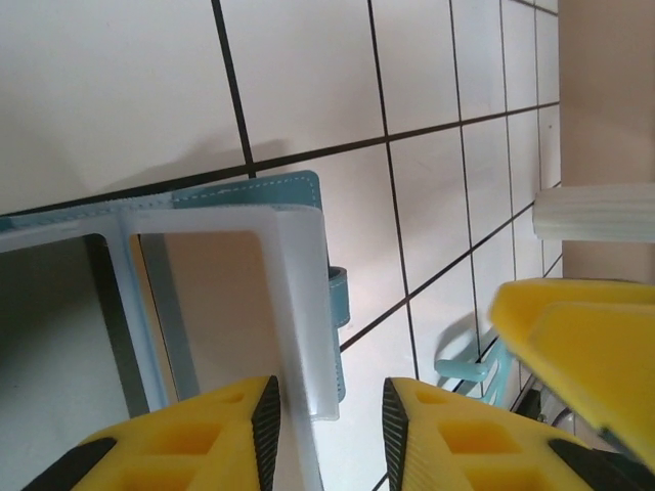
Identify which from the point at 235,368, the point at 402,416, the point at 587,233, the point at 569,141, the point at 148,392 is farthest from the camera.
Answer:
the point at 569,141

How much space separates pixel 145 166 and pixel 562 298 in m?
0.15

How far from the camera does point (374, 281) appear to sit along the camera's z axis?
0.23 metres

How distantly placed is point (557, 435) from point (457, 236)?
0.833 ft

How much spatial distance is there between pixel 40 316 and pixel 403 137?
0.668 ft

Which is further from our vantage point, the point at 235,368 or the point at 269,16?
the point at 269,16

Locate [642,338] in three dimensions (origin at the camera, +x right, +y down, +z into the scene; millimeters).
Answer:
(75, 22, 96)

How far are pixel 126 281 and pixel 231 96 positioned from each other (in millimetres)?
82

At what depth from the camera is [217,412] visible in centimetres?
7.2

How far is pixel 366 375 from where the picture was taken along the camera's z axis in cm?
23.0

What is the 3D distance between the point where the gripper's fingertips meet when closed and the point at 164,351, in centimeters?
5.3

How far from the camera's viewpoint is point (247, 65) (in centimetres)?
15.9

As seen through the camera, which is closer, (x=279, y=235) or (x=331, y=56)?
(x=279, y=235)

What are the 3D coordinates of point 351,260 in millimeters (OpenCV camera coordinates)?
(14, 7, 214)

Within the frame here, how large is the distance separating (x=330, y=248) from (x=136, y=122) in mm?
104

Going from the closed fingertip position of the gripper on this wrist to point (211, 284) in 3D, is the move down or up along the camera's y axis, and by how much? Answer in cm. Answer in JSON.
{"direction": "up", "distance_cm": 2.5}

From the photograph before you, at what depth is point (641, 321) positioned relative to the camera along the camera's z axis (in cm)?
9.7

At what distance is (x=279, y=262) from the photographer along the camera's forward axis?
8.6cm

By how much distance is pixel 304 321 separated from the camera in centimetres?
9.2

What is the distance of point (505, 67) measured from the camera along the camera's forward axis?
14.20 inches

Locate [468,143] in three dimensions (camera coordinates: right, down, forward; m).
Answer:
(0.110, -0.080, 0.312)

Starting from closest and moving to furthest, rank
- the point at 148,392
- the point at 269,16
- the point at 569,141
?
1. the point at 148,392
2. the point at 269,16
3. the point at 569,141

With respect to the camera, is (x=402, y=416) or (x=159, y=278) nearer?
(x=402, y=416)

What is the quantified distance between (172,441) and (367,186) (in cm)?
17.3

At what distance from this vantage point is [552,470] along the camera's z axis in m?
0.06

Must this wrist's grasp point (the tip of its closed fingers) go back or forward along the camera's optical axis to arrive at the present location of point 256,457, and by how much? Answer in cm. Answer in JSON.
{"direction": "back", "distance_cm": 2.2}

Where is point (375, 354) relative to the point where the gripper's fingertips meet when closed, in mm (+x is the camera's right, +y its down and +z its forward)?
(27, 28, 141)
